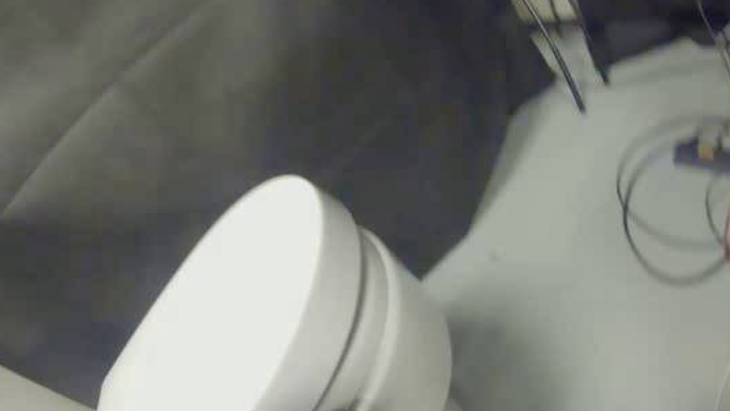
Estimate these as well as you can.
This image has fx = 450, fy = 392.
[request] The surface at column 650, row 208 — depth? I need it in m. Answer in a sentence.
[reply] From where the picture was taken, the surface at column 650, row 208 is about 0.625 meters away.
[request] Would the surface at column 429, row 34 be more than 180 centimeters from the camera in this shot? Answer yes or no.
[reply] No.
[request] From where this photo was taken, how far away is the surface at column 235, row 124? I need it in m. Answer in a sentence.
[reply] Relative to the camera, the surface at column 235, row 124 sits at a depth of 0.693 meters.
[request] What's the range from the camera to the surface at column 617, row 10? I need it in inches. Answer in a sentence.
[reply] The distance from the camera to the surface at column 617, row 10 is 32.9 inches.
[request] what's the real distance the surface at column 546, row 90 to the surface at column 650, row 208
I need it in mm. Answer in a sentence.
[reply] The Euclidean distance from the surface at column 546, row 90 to the surface at column 650, row 208 measures 549 millimeters.
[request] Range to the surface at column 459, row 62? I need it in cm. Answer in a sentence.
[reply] Along the camera's viewing axis, the surface at column 459, row 62 is 82.1 centimeters out.
